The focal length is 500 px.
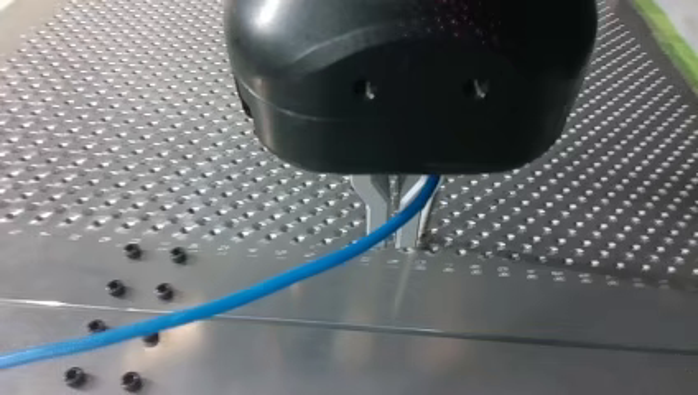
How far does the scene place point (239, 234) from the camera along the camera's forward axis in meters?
0.360

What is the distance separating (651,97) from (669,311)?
0.310m

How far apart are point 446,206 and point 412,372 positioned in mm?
150

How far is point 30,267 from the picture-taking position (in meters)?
0.322

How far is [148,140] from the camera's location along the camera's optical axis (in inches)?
16.63

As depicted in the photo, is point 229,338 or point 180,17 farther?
point 180,17

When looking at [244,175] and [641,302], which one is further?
[244,175]

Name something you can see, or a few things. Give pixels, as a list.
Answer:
- blue cable [249, 297]

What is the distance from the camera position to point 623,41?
657mm

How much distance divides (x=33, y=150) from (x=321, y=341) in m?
0.284

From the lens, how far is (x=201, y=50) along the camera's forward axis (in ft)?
1.757

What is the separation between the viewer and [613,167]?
46.1 cm

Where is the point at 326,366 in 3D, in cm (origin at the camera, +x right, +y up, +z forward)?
(-1.6, -9.0, 29.4)

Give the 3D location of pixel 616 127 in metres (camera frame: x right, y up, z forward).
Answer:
(0.265, 0.087, 0.508)

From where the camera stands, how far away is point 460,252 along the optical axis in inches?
14.64

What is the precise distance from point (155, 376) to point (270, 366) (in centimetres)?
6.3

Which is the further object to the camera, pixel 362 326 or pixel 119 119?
pixel 119 119

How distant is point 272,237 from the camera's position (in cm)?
36.3
